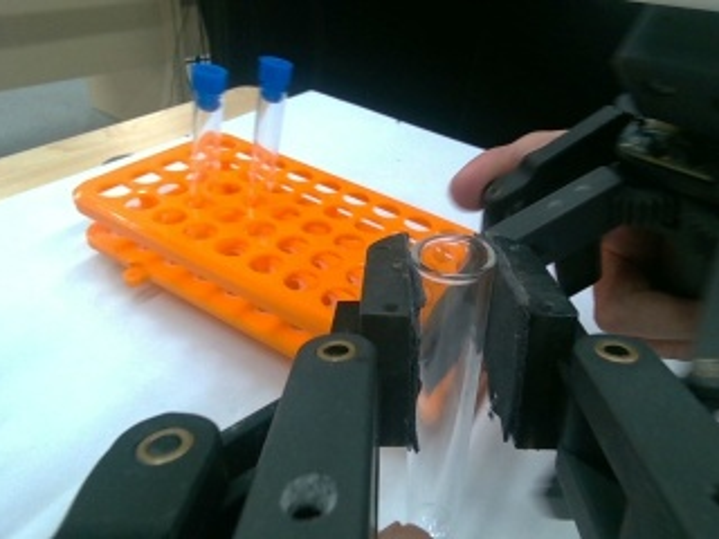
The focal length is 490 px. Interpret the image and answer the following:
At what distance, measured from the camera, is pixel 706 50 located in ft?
0.388

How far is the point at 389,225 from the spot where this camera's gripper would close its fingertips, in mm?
190

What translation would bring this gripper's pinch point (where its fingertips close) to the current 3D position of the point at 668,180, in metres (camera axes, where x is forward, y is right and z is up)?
(0.032, 0.077, 0.029)

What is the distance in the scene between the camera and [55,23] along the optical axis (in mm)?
1443

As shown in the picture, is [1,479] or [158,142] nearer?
[1,479]

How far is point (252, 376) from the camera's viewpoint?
260 mm

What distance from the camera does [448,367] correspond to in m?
0.093

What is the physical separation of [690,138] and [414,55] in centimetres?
112.1

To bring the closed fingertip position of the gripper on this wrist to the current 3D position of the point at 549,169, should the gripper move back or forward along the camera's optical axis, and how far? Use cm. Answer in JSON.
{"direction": "forward", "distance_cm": 5.3}

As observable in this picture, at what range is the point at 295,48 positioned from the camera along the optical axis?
137.7 centimetres

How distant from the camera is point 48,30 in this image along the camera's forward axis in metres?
1.438

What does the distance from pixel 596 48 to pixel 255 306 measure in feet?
3.066

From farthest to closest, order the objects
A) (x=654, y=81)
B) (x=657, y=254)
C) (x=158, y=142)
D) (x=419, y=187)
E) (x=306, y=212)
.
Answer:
(x=158, y=142), (x=419, y=187), (x=306, y=212), (x=657, y=254), (x=654, y=81)

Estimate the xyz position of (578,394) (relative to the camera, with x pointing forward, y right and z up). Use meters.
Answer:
(0.069, 0.032, -0.018)

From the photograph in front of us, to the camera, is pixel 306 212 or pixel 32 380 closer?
pixel 32 380

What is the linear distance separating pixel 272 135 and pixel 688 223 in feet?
0.695

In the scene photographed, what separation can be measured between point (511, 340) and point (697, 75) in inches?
3.87

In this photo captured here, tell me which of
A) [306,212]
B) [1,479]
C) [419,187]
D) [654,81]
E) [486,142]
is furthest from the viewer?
[486,142]

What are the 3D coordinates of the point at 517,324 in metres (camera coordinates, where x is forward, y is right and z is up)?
(0.081, 0.027, -0.009)

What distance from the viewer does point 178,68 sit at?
177.2 cm

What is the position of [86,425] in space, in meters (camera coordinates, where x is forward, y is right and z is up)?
(0.229, -0.123, -0.071)

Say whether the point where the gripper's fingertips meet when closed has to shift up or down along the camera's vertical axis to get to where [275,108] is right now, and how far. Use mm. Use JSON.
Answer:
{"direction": "up", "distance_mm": 89}

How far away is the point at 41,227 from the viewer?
34.0 centimetres

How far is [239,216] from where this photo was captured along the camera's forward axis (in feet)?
0.965

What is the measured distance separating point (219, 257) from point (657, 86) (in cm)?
20.4

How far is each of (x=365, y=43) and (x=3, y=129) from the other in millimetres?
1528

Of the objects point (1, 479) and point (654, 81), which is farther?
point (1, 479)
